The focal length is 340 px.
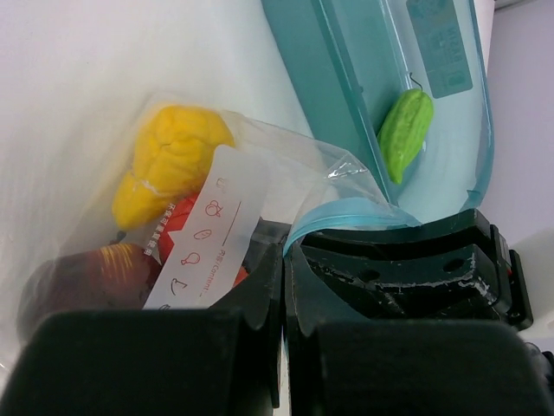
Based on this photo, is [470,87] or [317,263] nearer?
[317,263]

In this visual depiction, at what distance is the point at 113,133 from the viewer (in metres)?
0.22

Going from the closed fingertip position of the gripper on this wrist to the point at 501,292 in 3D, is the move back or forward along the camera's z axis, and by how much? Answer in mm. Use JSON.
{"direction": "back", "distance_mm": 35}

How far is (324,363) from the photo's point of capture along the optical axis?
3.2cm

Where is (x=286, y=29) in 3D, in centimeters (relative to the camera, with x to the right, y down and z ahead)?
(0.5, -14.6, 27.5)

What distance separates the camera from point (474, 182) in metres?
0.43

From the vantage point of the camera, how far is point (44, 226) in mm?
196

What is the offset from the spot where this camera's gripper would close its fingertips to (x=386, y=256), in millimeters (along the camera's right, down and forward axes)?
(48, 3, 7)

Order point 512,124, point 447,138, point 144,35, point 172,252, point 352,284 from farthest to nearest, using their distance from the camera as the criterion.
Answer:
point 512,124 → point 447,138 → point 144,35 → point 172,252 → point 352,284

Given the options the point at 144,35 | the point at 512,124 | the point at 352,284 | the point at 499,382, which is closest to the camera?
the point at 499,382

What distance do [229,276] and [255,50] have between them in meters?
0.21

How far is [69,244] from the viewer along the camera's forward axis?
0.20m

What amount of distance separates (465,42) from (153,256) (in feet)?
1.34

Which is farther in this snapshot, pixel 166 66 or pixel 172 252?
pixel 166 66

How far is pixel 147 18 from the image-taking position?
0.23m

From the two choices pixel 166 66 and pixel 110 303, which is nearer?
pixel 110 303

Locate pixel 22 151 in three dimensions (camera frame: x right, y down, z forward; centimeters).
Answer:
(-14.6, -3.2, 18.8)

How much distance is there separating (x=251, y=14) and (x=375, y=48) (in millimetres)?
179

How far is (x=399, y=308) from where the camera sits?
0.432ft

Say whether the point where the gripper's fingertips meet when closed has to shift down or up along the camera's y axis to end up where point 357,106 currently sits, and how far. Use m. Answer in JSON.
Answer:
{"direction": "up", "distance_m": 0.094}

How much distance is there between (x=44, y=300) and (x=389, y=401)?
21.7 centimetres

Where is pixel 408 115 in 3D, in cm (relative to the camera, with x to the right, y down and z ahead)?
(14.5, -10.6, 38.4)

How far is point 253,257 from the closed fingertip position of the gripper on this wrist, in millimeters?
24

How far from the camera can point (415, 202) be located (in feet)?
1.43

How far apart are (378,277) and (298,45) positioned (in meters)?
0.21

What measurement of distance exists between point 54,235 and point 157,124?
90 millimetres

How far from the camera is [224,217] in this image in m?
0.17
